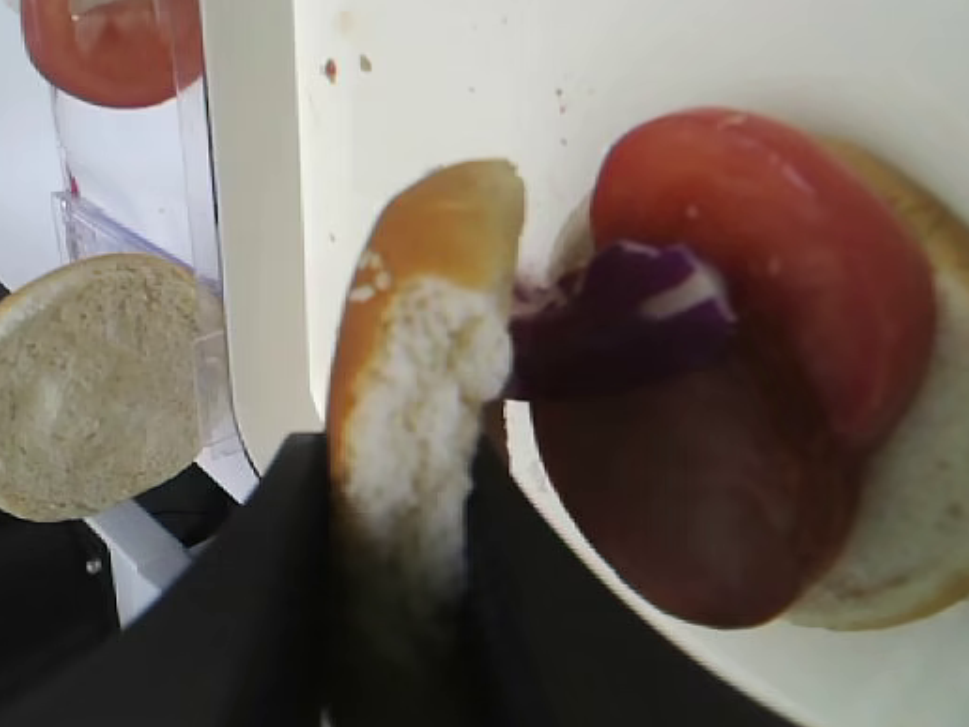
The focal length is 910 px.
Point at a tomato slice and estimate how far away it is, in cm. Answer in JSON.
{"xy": [830, 286], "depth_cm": 12.6}
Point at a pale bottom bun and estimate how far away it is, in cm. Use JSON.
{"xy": [76, 412], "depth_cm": 29.6}
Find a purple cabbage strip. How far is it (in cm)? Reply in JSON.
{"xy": [639, 318], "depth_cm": 13.0}
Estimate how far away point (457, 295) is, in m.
0.093
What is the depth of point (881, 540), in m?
0.143
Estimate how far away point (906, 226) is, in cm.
12.7
